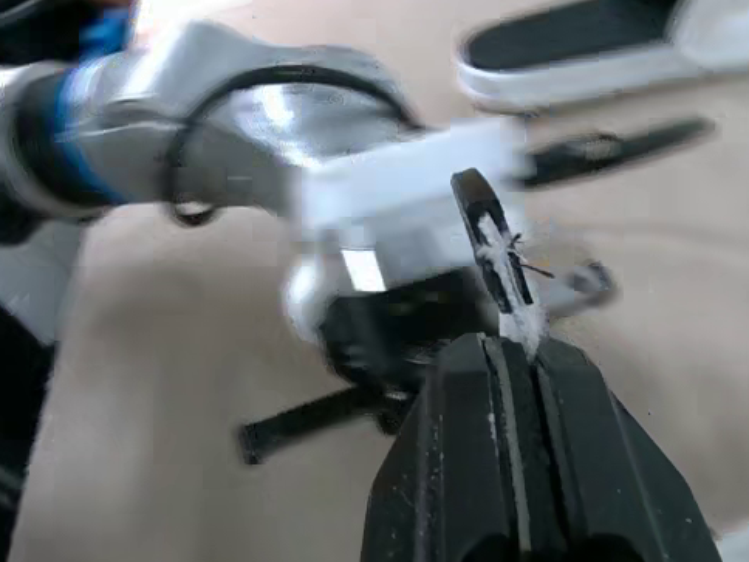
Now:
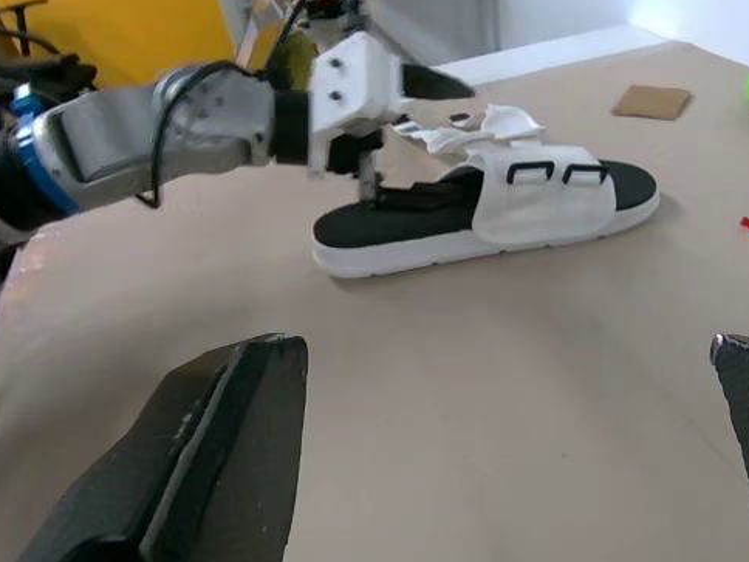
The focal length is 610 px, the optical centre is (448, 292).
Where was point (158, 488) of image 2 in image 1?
on the gripper
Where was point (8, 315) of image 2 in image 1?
hidden
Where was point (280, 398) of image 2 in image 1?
on the gripper
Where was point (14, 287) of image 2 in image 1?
hidden
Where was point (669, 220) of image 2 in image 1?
out of view
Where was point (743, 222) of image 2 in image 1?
out of view
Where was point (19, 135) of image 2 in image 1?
moved
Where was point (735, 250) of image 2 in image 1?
out of view
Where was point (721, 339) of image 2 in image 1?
on the gripper
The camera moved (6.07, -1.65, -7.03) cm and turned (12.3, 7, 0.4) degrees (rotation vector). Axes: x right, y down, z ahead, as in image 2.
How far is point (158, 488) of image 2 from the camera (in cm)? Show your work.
In image 1: it moves with the camera, so can't triangulate
Depth ≈ 5.7 cm
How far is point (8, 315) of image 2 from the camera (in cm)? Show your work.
In image 1: hidden, so can't triangulate
Depth ≈ 45.2 cm
